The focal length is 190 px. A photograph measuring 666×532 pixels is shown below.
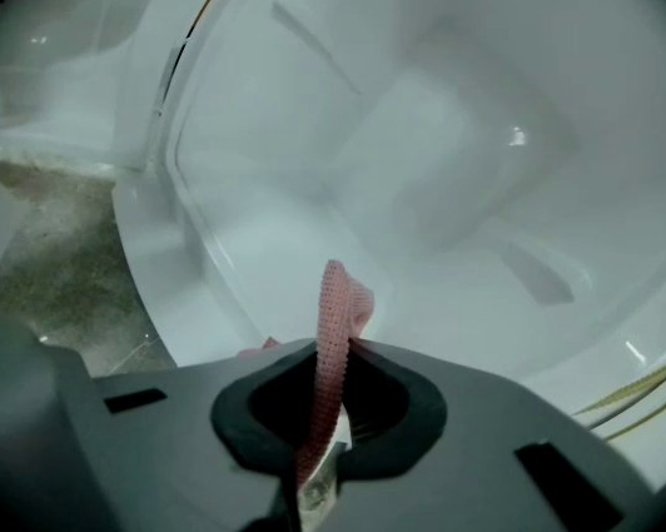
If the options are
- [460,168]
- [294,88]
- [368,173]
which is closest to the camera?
[294,88]

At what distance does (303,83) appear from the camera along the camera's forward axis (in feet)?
0.38

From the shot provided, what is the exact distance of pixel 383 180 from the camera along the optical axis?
19.1 centimetres

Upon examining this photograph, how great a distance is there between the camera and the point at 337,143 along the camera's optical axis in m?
0.19

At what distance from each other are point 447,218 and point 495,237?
0.05 metres

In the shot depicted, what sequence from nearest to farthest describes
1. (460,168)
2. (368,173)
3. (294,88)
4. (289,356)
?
(289,356)
(294,88)
(460,168)
(368,173)

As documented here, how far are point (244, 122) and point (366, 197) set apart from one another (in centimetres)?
14.7

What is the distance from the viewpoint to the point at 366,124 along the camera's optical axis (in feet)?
0.57

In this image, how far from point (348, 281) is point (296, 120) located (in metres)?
0.16

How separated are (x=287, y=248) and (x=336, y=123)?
0.479 ft

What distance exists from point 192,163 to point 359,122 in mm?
175

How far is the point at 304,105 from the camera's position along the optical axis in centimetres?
13.8

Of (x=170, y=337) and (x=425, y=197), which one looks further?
(x=425, y=197)

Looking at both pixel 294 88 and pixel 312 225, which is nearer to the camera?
pixel 294 88

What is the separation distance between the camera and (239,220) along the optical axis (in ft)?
0.50

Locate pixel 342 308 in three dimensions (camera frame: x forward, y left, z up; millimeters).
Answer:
(93, -5, -21)

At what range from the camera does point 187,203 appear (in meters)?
0.11

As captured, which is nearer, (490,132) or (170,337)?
(170,337)

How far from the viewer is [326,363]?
0.09 meters

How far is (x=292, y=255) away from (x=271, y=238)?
27 mm

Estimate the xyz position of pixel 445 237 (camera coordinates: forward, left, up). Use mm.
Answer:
(177, -117, 28)

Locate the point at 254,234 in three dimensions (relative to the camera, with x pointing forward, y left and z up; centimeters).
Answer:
(16.0, 7.0, 2.7)

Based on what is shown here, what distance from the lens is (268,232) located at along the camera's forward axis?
17.2 cm
